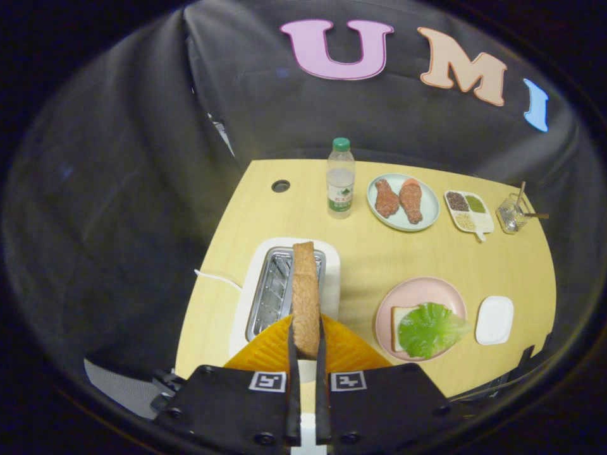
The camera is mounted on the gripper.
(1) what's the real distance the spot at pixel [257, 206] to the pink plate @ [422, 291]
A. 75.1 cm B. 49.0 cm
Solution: B. 49.0 cm
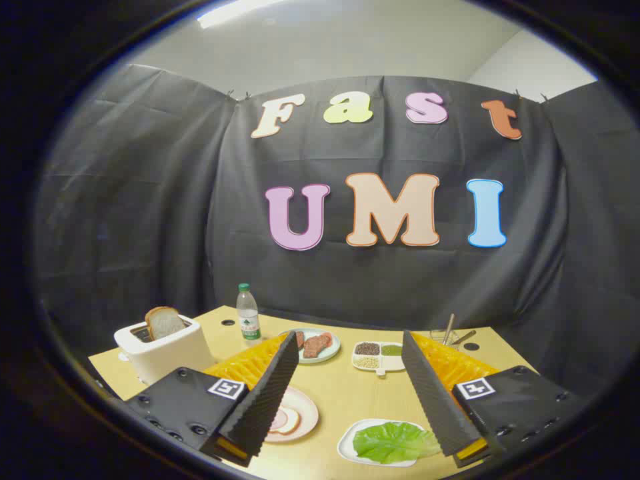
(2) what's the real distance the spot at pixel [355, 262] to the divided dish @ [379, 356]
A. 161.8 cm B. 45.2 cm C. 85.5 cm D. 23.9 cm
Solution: B. 45.2 cm
